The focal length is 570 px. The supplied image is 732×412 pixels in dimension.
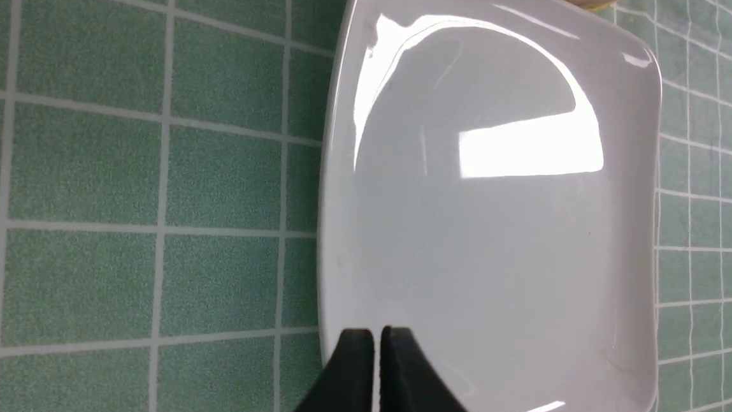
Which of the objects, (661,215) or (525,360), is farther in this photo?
(661,215)

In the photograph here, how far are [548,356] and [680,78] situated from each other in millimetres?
251

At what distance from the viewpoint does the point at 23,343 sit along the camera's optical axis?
0.173 metres

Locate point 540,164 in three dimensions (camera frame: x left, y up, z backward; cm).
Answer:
(-9.7, 2.3, -32.4)

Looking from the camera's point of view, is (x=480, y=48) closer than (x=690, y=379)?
Yes

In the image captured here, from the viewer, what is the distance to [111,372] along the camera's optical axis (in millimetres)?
187

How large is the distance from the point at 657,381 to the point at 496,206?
188 millimetres

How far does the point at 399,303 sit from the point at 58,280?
0.138 metres

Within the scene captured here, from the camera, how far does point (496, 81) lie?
11.96 inches

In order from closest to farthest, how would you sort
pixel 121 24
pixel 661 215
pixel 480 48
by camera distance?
pixel 121 24
pixel 480 48
pixel 661 215

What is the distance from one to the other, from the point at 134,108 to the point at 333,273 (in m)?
0.099

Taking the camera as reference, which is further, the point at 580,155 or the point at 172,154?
the point at 580,155

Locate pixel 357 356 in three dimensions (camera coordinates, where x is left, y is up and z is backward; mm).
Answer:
(1, -26, -100)

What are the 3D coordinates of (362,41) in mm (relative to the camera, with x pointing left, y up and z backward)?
(2, 70, -248)

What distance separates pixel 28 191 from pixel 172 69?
64 mm

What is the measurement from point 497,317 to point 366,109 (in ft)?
0.422

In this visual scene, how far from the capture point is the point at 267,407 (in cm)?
21.9

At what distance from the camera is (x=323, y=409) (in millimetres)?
83

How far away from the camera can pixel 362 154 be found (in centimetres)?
25.0

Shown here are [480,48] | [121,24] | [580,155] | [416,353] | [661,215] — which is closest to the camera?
[416,353]

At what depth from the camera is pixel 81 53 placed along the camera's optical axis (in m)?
0.188

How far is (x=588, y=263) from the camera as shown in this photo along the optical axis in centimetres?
34.7

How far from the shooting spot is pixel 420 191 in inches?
10.59
